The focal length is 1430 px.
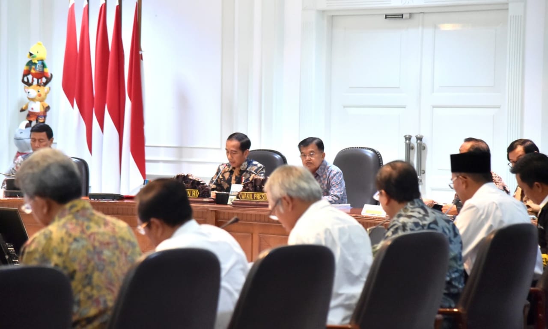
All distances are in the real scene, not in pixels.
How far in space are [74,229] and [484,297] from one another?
1.84m

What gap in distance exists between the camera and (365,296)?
427 centimetres

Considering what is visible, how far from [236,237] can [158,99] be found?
15.2ft

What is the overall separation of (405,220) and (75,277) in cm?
174

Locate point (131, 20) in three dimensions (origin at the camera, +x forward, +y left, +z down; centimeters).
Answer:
(1273, 127, -129)

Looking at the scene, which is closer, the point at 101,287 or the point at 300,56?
the point at 101,287

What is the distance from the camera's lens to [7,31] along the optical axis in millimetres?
12844

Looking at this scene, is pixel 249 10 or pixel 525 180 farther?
pixel 249 10

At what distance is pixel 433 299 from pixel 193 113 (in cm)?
808

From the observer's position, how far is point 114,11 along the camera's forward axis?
12586 mm

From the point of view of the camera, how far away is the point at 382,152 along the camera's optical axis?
1195 centimetres

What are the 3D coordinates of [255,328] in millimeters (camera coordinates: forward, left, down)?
(3678, 47, 424)

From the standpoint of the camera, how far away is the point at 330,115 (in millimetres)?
12234

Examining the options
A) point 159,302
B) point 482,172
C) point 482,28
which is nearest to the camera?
point 159,302

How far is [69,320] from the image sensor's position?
3041 millimetres

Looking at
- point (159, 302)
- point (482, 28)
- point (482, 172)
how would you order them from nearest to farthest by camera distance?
1. point (159, 302)
2. point (482, 172)
3. point (482, 28)

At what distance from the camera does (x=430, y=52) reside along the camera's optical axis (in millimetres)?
11547

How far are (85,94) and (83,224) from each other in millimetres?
8344

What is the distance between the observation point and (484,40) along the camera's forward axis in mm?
11258

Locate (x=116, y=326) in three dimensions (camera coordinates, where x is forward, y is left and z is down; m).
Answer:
(3.19, 0.35, 0.36)

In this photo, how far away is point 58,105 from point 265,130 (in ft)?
7.30

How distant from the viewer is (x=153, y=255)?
10.4 ft

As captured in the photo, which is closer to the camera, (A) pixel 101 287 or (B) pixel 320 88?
(A) pixel 101 287
